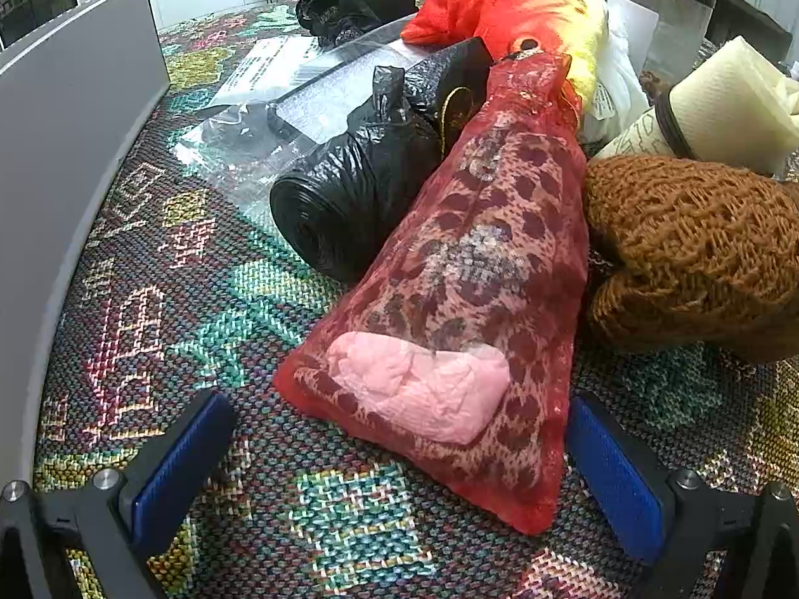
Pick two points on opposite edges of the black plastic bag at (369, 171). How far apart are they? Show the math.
Real size ~ 5.7 cm
Edge pixels: (298, 252), (418, 116)
Apparent size = sqrt((418 - 298)**2 + (252 - 116)**2) = 181 px
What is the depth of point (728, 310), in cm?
6.1
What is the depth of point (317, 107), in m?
0.160
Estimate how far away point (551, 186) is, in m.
0.084
